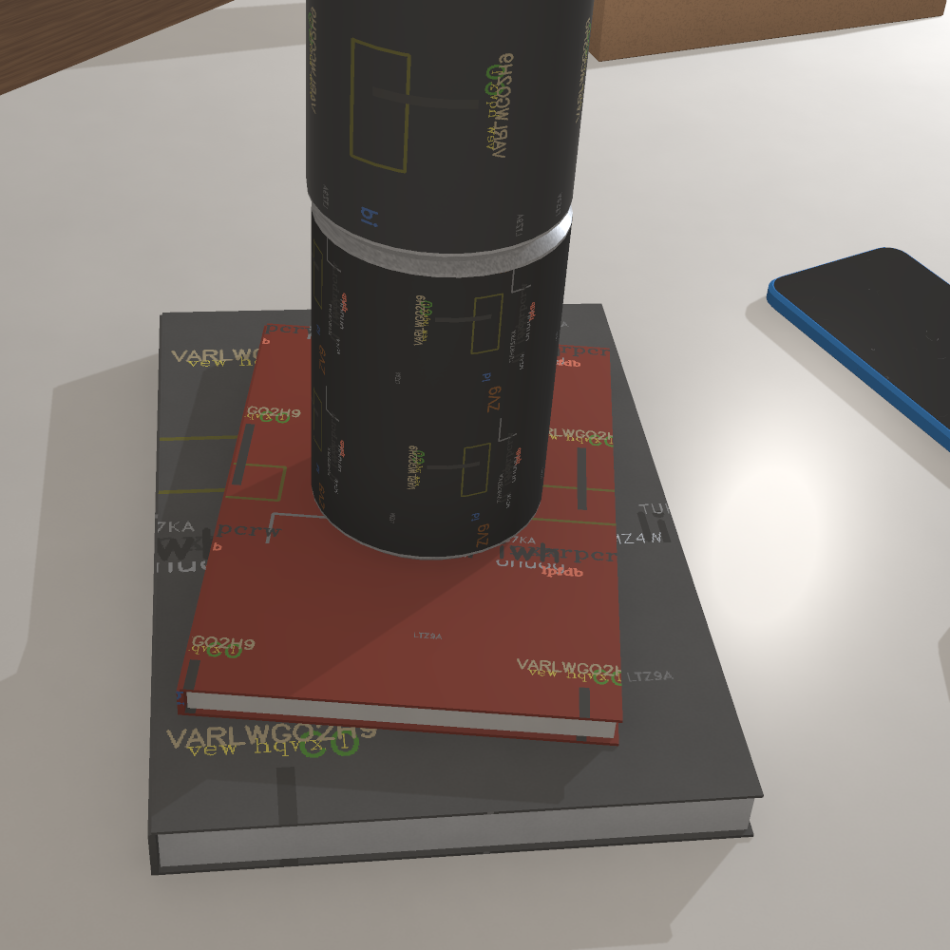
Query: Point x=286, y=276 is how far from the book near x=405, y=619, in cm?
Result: 23.5 cm
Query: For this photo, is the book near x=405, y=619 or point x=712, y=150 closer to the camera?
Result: The book near x=405, y=619
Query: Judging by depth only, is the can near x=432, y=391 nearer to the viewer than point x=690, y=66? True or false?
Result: True
